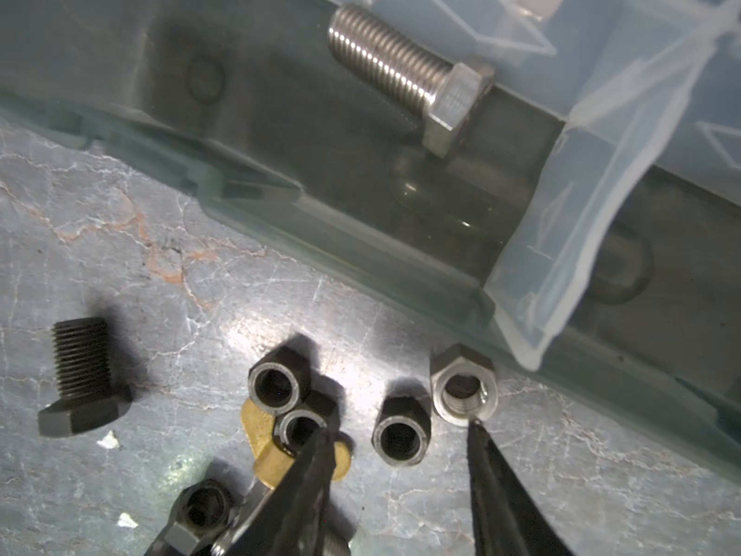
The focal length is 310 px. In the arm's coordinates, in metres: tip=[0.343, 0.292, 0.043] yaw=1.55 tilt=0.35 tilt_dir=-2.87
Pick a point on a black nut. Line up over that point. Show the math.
Black nut: at (401, 436)
Where the gripper would land: (410, 404)
Gap right in the image ≈ -0.004 m
Gap up in the image ≈ -0.014 m
Image right, in the arm's axes = (cos(yaw), sin(yaw)) = (cos(1.55), sin(1.55)) = (0.021, 1.000)
Image up, in the arm's axes = (-sin(yaw), cos(yaw)) = (-1.000, 0.021)
Move = gap right * image right + gap up * image up = -0.004 * (0.021, 1.000) + (-0.014) * (-1.000, 0.021) = (0.014, -0.004) m
New position = tip + move = (0.343, 0.292) + (0.014, -0.004) = (0.357, 0.288) m
Length of the move = sqrt(0.014^2 + (-0.004)^2) = 0.015 m
Lined up before the move (within 0.02 m)? 0.015 < 0.02, so yes
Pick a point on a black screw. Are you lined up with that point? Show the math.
Black screw: at (81, 380)
Where the gripper would land: (410, 404)
Gap right in the image ≈ -0.129 m
Gap up in the image ≈ 0.005 m
Image right, in the arm's axes = (cos(yaw), sin(yaw)) = (cos(1.55), sin(1.55)) = (0.021, 1.000)
Image up, in the arm's axes = (-sin(yaw), cos(yaw)) = (-1.000, 0.021)
Move = gap right * image right + gap up * image up = -0.129 * (0.021, 1.000) + 0.005 * (-1.000, 0.021) = (-0.008, -0.129) m
New position = tip + move = (0.343, 0.292) + (-0.008, -0.129) = (0.335, 0.163) m
Length of the move = sqrt((-0.008)^2 + (-0.129)^2) = 0.129 m
Lined up (within 0.02 m)? 0.129 >= 0.02, so no
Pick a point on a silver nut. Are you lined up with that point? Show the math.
Silver nut: at (462, 392)
Where the gripper would land: (410, 404)
Gap right in the image ≈ 0.021 m
Gap up in the image ≈ 0.001 m
Image right, in the arm's axes = (cos(yaw), sin(yaw)) = (cos(1.55), sin(1.55)) = (0.021, 1.000)
Image up, in the arm's axes = (-sin(yaw), cos(yaw)) = (-1.000, 0.021)
Move = gap right * image right + gap up * image up = 0.021 * (0.021, 1.000) + 0.001 * (-1.000, 0.021) = (-0.001, 0.021) m
New position = tip + move = (0.343, 0.292) + (-0.001, 0.021) = (0.342, 0.313) m
Length of the move = sqrt((-0.001)^2 + 0.021^2) = 0.021 m
Lined up (within 0.02 m)? 0.021 >= 0.02, so no
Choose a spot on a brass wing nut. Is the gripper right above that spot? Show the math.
Brass wing nut: at (273, 462)
Where the gripper would land: (410, 404)
Gap right in the image ≈ -0.052 m
Gap up in the image ≈ -0.022 m
Image right, in the arm's axes = (cos(yaw), sin(yaw)) = (cos(1.55), sin(1.55)) = (0.021, 1.000)
Image up, in the arm's axes = (-sin(yaw), cos(yaw)) = (-1.000, 0.021)
Move = gap right * image right + gap up * image up = -0.052 * (0.021, 1.000) + (-0.022) * (-1.000, 0.021) = (0.021, -0.052) m
New position = tip + move = (0.343, 0.292) + (0.021, -0.052) = (0.364, 0.240) m
Length of the move = sqrt(0.021^2 + (-0.052)^2) = 0.056 m
Lined up (within 0.02 m)? 0.056 >= 0.02, so no
